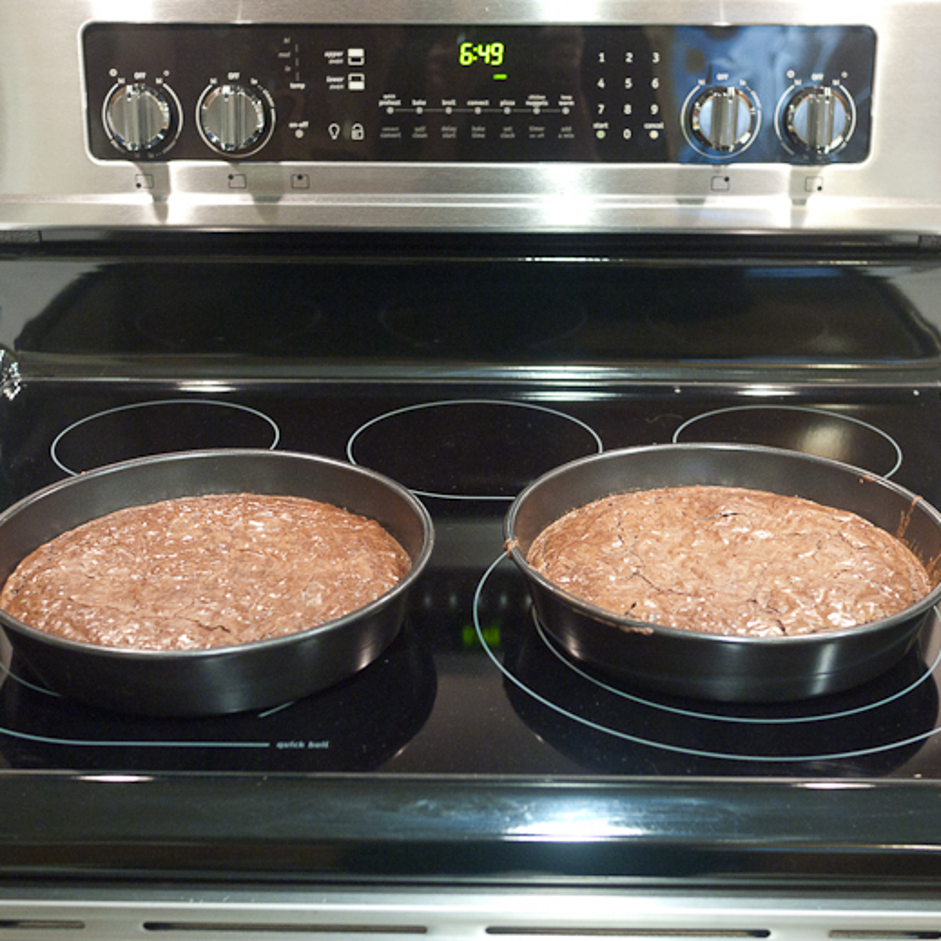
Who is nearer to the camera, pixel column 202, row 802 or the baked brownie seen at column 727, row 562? pixel column 202, row 802
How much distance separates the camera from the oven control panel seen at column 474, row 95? 104.9 cm
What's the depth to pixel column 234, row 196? 107.1 cm
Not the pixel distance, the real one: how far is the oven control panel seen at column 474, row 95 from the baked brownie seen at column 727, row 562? 36.2 cm
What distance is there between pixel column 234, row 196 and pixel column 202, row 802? 45.4 cm
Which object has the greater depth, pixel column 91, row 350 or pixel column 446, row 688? pixel column 91, row 350
